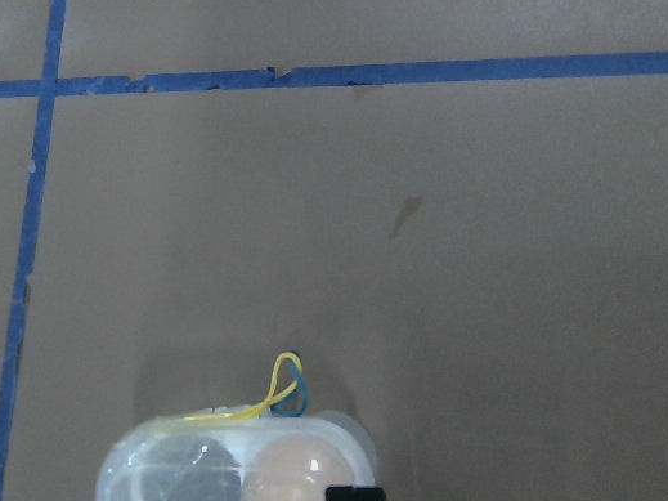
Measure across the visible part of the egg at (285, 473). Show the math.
Real span ~ 4.2 cm
Edges: (247, 473), (353, 473)
Span in pixels = 353 - 247 = 106 px
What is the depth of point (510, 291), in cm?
25.4
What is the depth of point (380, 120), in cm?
28.0
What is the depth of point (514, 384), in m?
0.25
